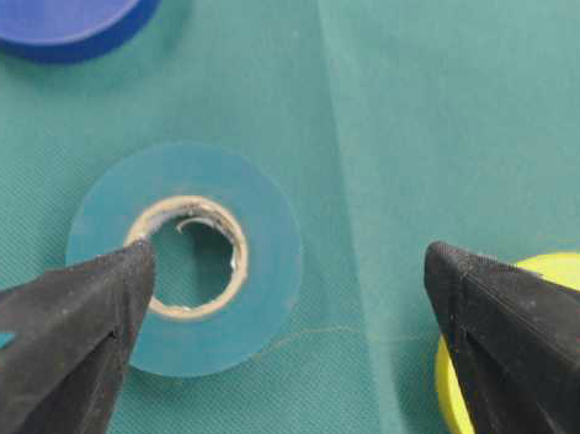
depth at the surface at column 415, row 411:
10 in
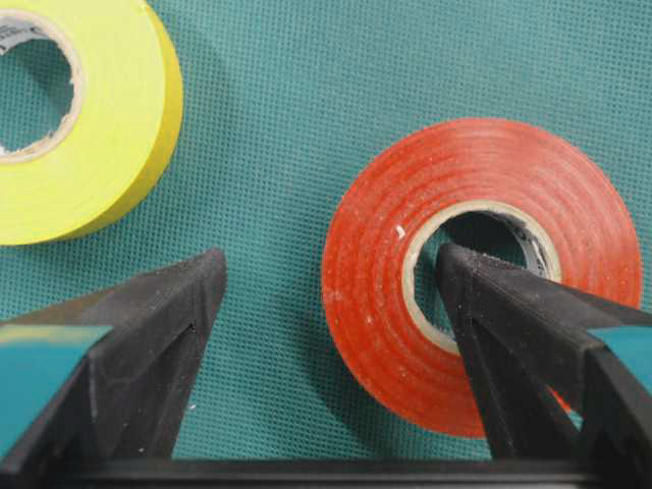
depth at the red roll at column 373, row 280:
6 in
